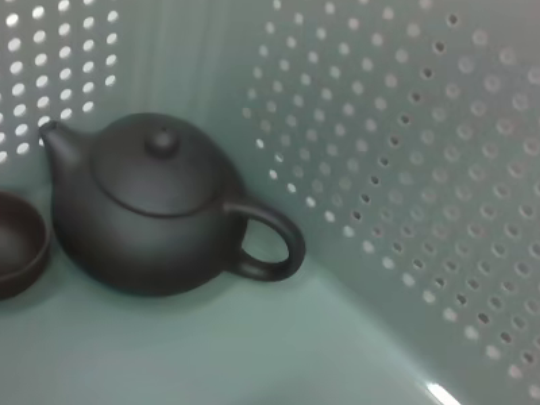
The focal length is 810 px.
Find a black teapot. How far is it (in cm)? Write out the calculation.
Pixel: (153, 208)
Opposite edges: (163, 117), (185, 291)
Size in pixels = √((185 - 163)² + (291 - 117)²) = 175 px
Actual size ≈ 7.4 cm
Distance = focal length · actual size / size in pixels = 810 · 7.4 / 175 = 34.3 cm
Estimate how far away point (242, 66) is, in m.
0.33
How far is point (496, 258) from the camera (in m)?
0.29
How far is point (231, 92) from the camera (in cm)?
34.3
